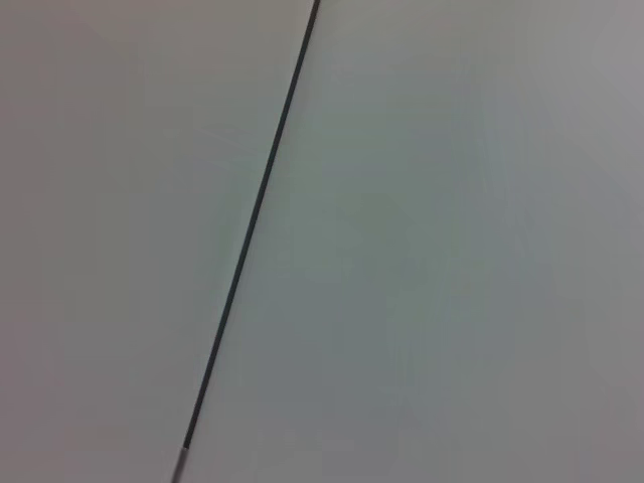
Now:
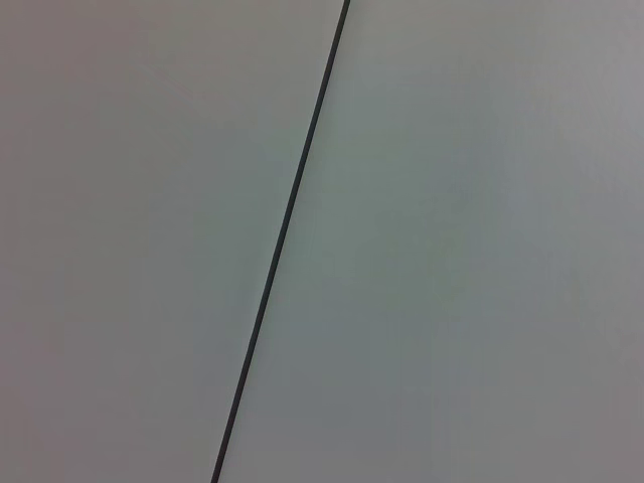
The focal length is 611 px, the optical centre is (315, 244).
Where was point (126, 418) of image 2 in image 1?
[96, 362]
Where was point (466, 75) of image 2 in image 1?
[449, 25]
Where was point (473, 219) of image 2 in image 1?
[451, 172]
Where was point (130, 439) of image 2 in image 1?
[100, 383]
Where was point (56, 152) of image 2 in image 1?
[24, 91]
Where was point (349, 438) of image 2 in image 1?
[321, 386]
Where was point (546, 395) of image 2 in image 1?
[518, 348]
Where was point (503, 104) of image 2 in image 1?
[486, 55]
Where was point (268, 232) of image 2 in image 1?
[243, 181]
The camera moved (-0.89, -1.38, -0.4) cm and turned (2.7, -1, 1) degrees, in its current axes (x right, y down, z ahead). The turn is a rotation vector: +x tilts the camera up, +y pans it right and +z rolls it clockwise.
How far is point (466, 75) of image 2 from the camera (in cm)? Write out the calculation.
Match in image 1: (449, 25)
Lens distortion: small
Corrected for the turn = (449, 25) rotated by (-2.7, 1, -1) degrees = (454, 54)
Disparity in y = 54 - 75 = -21 px
Pixels from centre = 54 - 244 = -190 px
Depth = (focal length * move down - pixels from centre * move ahead) / disparity = (611 * (-1.38) - (-190) * (-0.4)) / (-21) = (-843.18 - 76) / (-21) = -919.18 / (-21) = 43.8 cm
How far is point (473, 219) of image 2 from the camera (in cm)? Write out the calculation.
Match in image 1: (451, 172)
Lens distortion: small
Corrected for the turn = (451, 172) rotated by (-2.7, 1, -1) degrees = (461, 198)
Disparity in y = 198 - 219 = -21 px
Pixels from centre = 198 - 244 = -46 px
Depth = (focal length * move down - pixels from centre * move ahead) / disparity = (611 * (-1.38) - (-46) * (-0.4)) / (-21) = (-843.18 - 18.4) / (-21) = -861.58 / (-21) = 41.0 cm
